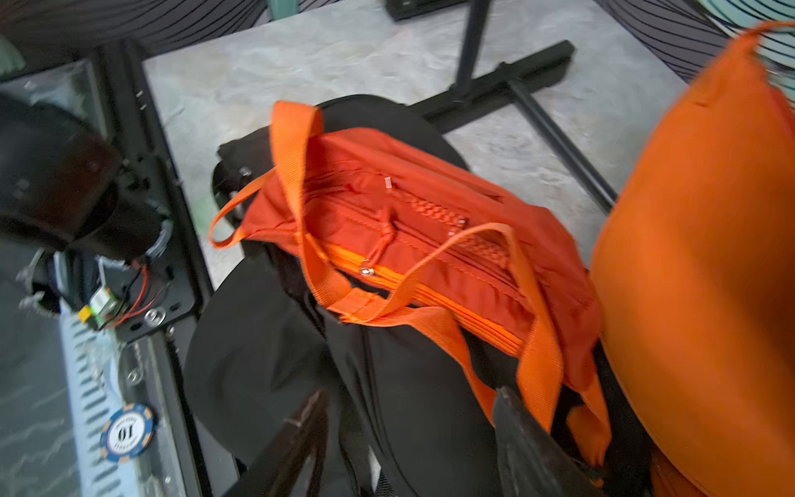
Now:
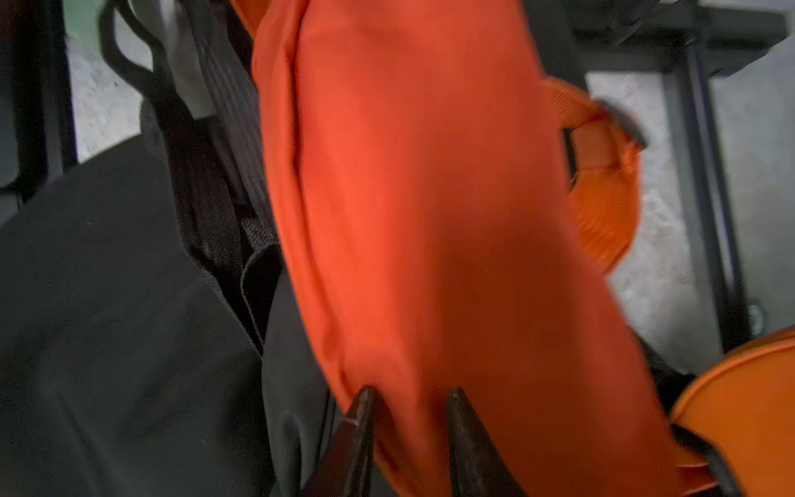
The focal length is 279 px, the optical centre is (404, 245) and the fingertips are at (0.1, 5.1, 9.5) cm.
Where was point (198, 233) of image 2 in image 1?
[286, 284]
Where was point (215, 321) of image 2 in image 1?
[299, 331]
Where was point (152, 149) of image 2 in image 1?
[251, 262]
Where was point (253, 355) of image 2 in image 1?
[322, 344]
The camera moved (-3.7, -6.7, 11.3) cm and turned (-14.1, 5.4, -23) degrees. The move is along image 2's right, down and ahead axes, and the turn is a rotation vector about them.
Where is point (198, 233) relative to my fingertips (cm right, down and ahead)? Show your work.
In image 1: (286, 284)
Lens distortion: small, but non-square pixels can throw off triangulation
Depth ≈ 11.2 cm
Right of the camera = (x − centre x) × depth / focal length = (198 − 404) × 11.2 / 279 = -8.3 cm
Down from the camera = (y − centre y) × depth / focal length = (233 − 245) × 11.2 / 279 = -0.5 cm
From the fingertips = (right, down, depth) − fingertips = (-8.3, -0.5, 11.2) − (0.1, 5.1, 9.5) = (-8.4, -5.6, 1.7) cm
Between the fingers? no
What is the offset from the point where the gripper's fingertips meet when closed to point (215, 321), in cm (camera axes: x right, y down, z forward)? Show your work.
In image 1: (299, 331)
Lens distortion: small
Without the rotation = (299, 331) rotated by (14.1, -5.4, 23) degrees = (259, 210)
Disparity in y = 210 − 321 = -111 px
Pixels from centre = 210 − 245 = -35 px
Depth = (focal length × move down − pixels from centre × move ahead) / disparity = (279 × (-6.7) − (-35) × 11.3) / (-111) = (-1869.3 − (-395.5)) / (-111) = -1473.8 / (-111) = 13.3 cm
Right of the camera ≈ -9.1 cm
Down from the camera ≈ 3.4 cm
From the fingertips = (right, down, depth) − fingertips = (-9.1, 3.4, 13.3) − (0.1, 5.1, 9.5) = (-9.2, -1.7, 3.8) cm
Between the fingers? no
